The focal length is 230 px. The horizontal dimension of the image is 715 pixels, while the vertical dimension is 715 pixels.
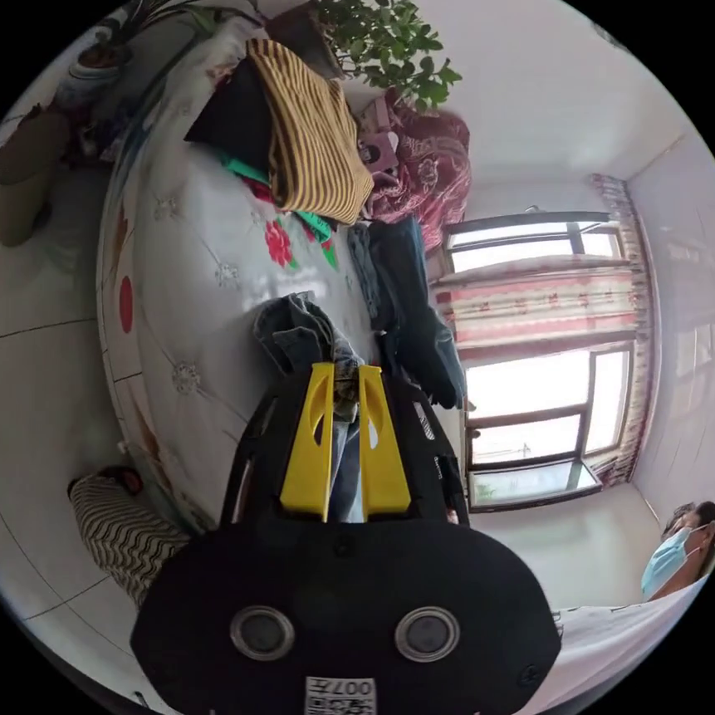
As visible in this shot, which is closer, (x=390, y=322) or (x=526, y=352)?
(x=390, y=322)

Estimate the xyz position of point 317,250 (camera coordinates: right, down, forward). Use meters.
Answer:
(-0.085, -0.232, 0.471)

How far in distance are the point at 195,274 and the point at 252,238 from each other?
0.110 m

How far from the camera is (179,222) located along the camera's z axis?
18.1 cm

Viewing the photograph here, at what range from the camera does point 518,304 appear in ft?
5.572

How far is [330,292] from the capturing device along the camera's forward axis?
1.702 feet

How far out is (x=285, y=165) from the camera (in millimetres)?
221

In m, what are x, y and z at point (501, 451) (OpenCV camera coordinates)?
(1.702, 1.079, 2.304)

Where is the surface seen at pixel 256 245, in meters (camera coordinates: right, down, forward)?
(-0.138, -0.156, 0.284)

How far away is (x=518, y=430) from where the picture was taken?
86.07 inches

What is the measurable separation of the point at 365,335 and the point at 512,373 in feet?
6.778

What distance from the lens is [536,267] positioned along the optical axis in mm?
1537

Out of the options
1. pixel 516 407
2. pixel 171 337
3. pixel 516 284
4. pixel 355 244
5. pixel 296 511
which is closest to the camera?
pixel 296 511

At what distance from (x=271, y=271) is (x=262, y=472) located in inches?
12.53

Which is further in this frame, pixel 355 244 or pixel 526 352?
pixel 526 352

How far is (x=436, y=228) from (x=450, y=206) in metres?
0.218

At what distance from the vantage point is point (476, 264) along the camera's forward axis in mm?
2030

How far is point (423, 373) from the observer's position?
80.0 centimetres

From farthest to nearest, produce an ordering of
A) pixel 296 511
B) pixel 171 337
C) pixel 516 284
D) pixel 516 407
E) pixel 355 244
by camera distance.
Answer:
pixel 516 407, pixel 516 284, pixel 355 244, pixel 171 337, pixel 296 511

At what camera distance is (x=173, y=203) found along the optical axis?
174 millimetres

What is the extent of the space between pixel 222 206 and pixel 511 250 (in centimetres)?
247.8

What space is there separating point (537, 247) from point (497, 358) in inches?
47.35
